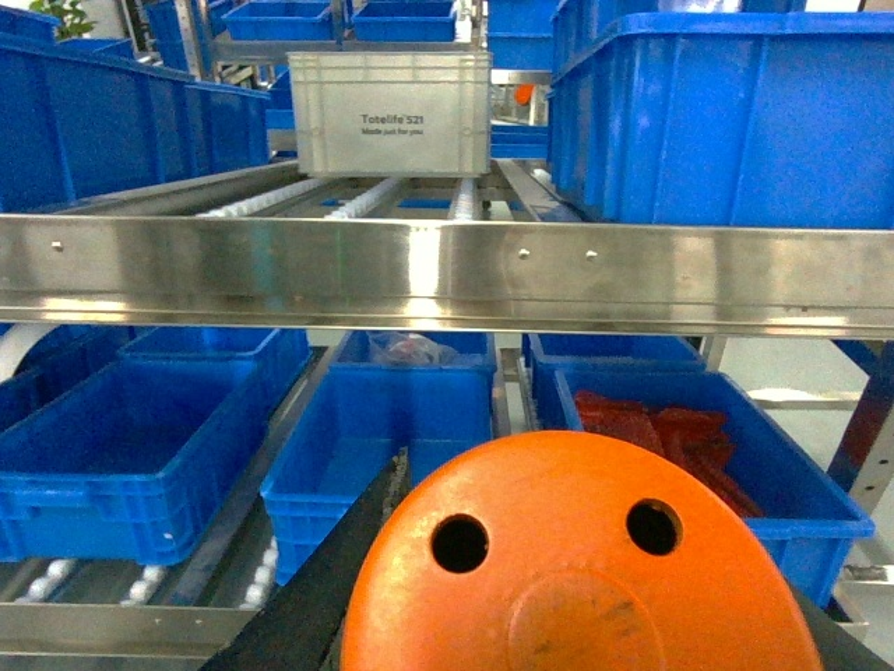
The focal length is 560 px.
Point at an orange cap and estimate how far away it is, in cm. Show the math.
Location: (580, 561)
Edges: (369, 550), (766, 550)
Size in pixels = 766 - 369 = 397 px
Actual size ≈ 5.0 cm
Depth = focal length * actual size / size in pixels = 560 * 5.0 / 397 = 7.1 cm
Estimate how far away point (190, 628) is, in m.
0.772
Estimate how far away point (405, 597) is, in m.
0.069
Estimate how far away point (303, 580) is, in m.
0.077
